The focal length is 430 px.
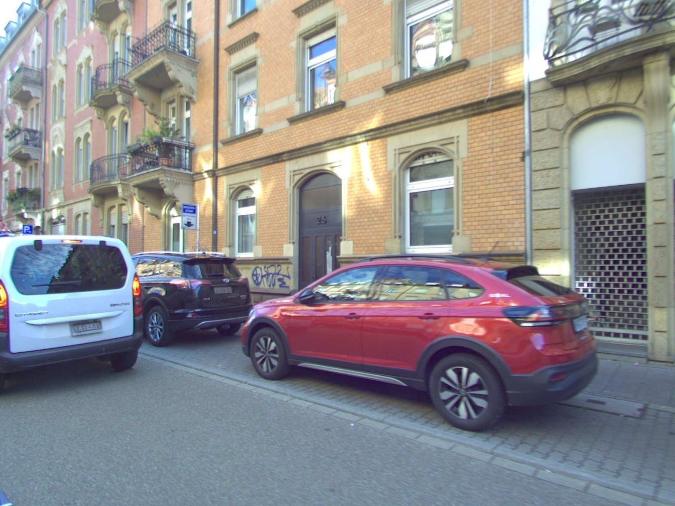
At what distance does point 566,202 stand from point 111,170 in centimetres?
1715

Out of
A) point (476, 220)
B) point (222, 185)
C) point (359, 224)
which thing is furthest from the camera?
point (222, 185)

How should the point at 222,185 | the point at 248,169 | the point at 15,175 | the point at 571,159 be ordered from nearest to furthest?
1. the point at 571,159
2. the point at 248,169
3. the point at 222,185
4. the point at 15,175

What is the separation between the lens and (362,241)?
9377 mm

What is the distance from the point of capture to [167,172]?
1256cm

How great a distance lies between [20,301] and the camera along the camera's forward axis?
179 inches

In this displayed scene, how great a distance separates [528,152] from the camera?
723 centimetres

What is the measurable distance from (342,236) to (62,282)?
230 inches

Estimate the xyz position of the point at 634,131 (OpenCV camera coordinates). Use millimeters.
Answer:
(4315, -1724, 6593)

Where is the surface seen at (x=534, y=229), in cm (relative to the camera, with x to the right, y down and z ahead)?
(316, -37, 717)

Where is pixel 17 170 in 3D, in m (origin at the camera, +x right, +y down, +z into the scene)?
(-20.71, -5.19, 26.75)

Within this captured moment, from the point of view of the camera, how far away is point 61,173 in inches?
867

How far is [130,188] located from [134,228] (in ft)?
7.96

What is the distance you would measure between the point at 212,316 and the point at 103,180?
13.4 metres

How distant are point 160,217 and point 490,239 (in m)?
11.2

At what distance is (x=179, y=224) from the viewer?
14.3 metres

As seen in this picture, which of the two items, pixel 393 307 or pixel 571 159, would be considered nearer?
pixel 393 307

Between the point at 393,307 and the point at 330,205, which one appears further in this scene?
the point at 330,205

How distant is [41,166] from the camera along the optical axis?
2358 cm

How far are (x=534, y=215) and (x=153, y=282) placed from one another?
19.4ft

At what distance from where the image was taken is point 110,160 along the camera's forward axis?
1599cm

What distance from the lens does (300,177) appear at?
10.6 meters

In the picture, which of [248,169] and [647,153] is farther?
[248,169]
